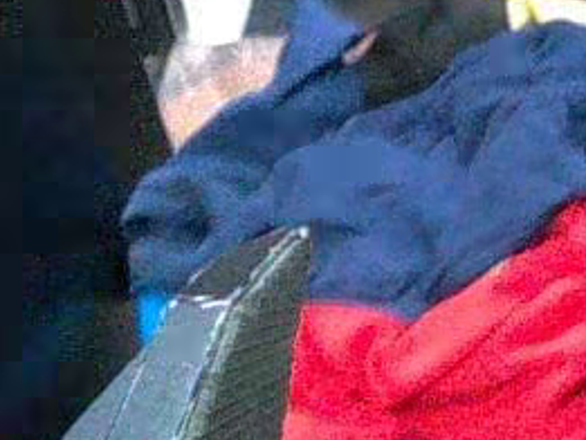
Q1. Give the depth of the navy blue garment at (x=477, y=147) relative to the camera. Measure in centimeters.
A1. 42.0

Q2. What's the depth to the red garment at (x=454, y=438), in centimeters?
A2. 34.5

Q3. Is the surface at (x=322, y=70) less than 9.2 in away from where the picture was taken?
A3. no

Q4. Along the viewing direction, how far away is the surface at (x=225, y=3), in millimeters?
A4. 1426

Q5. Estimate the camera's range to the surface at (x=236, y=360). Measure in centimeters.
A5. 9.0

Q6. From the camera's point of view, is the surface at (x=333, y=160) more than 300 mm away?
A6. yes

